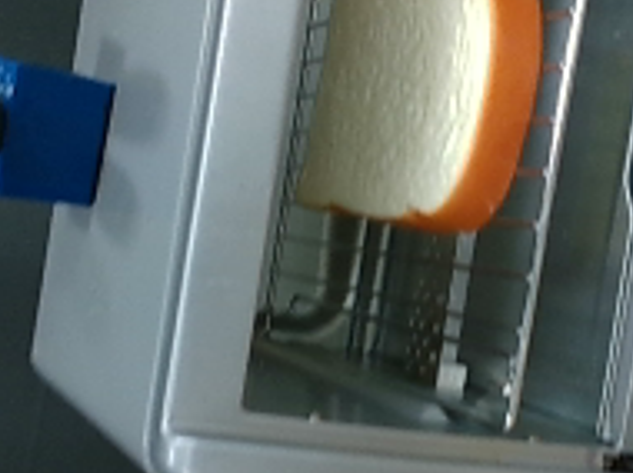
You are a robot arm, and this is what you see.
[request] If I'm looking through this camera, how far away is the surface at (404, 261)? Round it. Write numbers in words.
[reply] Fifty-one centimetres.
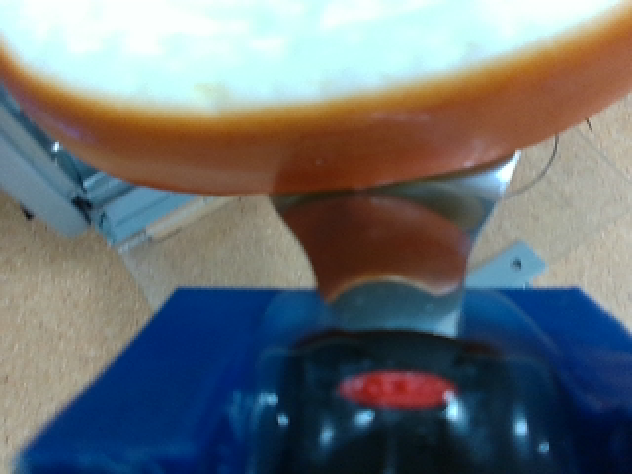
[request] If I'm looking through this camera, how far away is the surface at (208, 281)? Round it. Write numbers in words.
[reply] Forty-two centimetres.
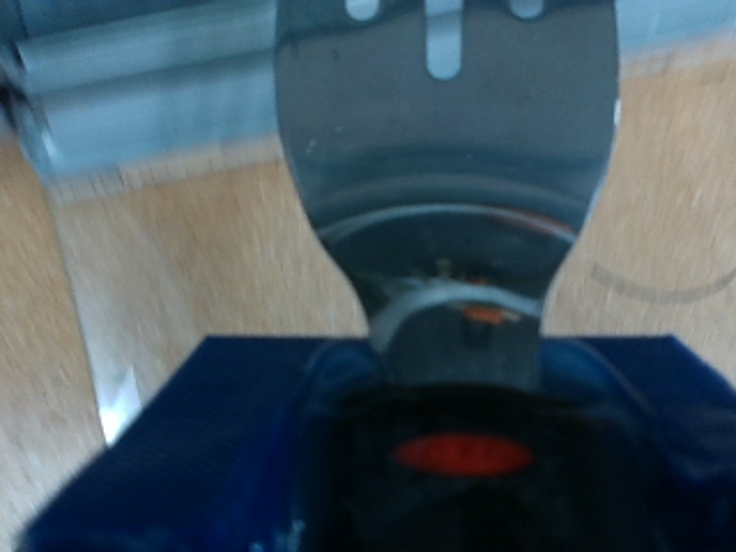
[request] If I'm looking through this camera, how far away is the surface at (155, 93)? Round it. Write numbers in words.
[reply] Twenty-four centimetres.
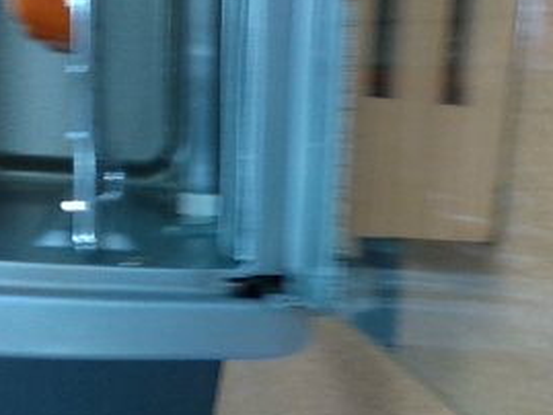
[request] If I'm looking through this camera, how far away is the surface at (309, 181)? Round it. Write numbers in words.
[reply] Eighteen centimetres.
